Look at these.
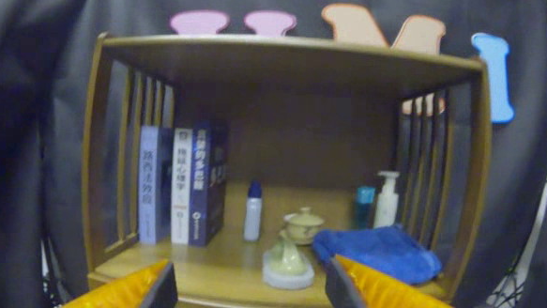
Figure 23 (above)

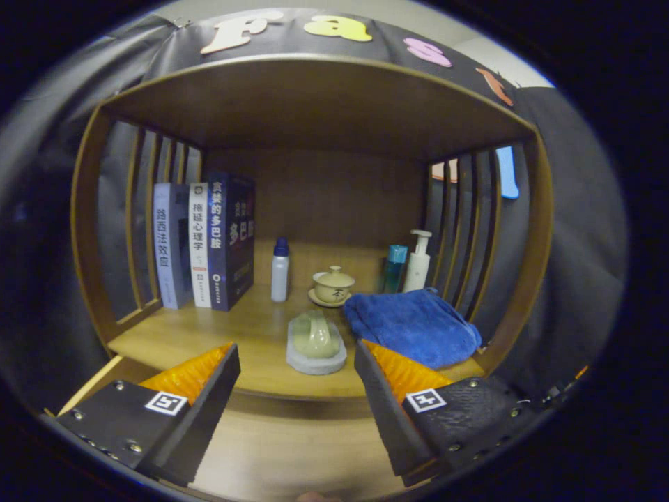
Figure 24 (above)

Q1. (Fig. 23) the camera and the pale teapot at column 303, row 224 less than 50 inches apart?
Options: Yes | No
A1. Yes

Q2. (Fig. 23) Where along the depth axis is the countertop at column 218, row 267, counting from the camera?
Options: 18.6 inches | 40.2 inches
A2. 18.6 inches

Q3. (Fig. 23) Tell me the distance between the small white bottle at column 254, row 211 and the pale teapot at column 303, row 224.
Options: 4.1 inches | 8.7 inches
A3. 4.1 inches

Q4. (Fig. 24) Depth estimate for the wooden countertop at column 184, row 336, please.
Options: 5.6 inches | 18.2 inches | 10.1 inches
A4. 10.1 inches

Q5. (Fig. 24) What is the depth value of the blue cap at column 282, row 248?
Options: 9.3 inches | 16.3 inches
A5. 16.3 inches

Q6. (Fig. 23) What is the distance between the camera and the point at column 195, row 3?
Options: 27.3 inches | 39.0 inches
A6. 27.3 inches

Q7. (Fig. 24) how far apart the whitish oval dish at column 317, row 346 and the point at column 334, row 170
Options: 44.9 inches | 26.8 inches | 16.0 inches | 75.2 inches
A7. 16.0 inches

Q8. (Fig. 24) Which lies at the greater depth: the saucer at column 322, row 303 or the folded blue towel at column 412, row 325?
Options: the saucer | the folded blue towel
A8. the saucer

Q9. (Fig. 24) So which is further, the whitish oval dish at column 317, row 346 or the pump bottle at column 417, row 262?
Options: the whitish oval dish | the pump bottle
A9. the pump bottle

